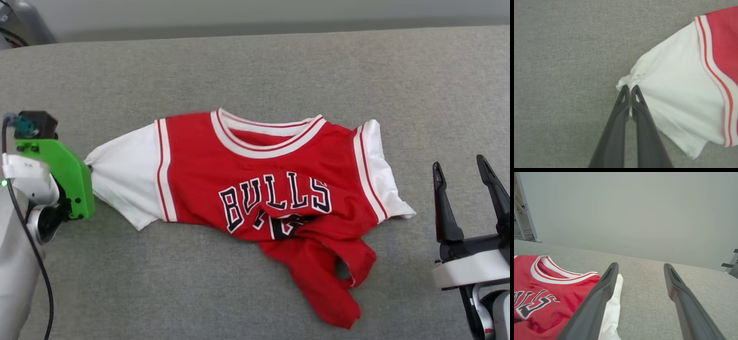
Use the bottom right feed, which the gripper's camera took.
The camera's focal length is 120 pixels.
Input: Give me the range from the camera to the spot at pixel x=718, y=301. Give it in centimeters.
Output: About 26.0 cm.
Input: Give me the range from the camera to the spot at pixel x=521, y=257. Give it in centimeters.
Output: About 31.2 cm.
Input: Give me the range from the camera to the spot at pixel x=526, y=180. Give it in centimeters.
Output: About 61.2 cm.
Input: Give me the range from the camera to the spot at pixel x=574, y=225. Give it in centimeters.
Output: About 67.7 cm.
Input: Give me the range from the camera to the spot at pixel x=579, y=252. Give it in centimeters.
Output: About 42.6 cm.
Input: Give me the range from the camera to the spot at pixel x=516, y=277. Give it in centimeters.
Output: About 26.9 cm.
